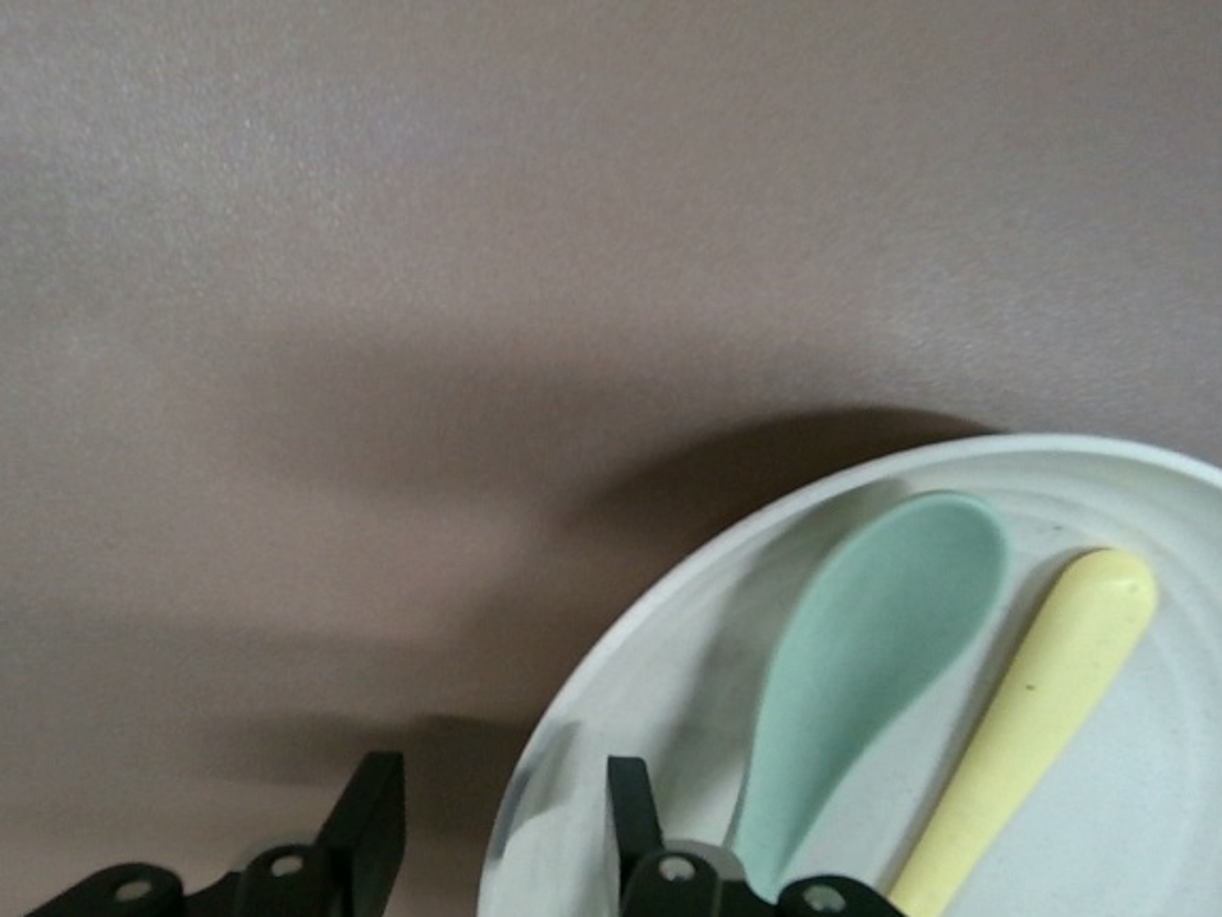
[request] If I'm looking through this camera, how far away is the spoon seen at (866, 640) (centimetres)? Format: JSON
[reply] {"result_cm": 16.6}
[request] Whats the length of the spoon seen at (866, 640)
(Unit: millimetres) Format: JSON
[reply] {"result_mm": 77}
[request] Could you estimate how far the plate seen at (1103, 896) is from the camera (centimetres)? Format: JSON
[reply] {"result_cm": 20.3}
